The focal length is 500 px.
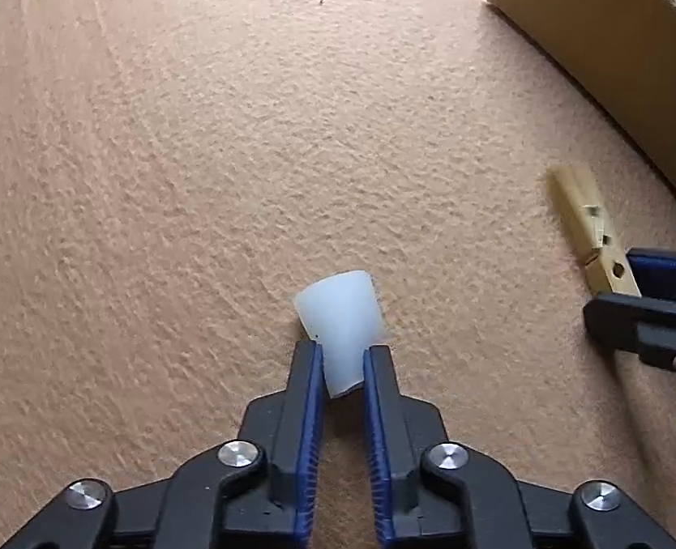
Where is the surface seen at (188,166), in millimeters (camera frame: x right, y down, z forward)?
(-46, -32, 147)

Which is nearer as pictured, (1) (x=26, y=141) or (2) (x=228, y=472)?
(2) (x=228, y=472)

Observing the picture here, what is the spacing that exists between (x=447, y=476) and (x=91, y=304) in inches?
4.01

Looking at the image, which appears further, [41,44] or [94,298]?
[41,44]

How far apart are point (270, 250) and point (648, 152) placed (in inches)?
6.10

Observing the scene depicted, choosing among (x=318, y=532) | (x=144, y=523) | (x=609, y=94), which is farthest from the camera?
(x=609, y=94)

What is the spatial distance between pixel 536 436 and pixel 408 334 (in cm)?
4.7

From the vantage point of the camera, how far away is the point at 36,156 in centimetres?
14.1

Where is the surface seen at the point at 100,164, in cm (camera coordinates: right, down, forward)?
(-7.5, -3.3, 14.3)

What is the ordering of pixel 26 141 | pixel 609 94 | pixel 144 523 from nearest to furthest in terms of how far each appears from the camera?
pixel 144 523, pixel 26 141, pixel 609 94

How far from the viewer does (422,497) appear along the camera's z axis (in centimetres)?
7.7

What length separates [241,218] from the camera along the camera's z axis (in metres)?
0.142

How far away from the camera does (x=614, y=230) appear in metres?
0.146

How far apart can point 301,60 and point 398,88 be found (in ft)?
0.120

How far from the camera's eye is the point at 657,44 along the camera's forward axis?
14.1 cm

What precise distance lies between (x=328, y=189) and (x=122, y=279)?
6.6 cm

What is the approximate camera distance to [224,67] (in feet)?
0.535

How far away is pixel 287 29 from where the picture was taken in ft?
0.571

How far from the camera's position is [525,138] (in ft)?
0.549

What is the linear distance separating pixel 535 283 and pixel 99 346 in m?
0.127

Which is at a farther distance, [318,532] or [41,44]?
[41,44]

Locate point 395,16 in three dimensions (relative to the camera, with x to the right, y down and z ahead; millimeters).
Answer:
(24, -105, 185)

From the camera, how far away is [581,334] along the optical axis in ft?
0.464
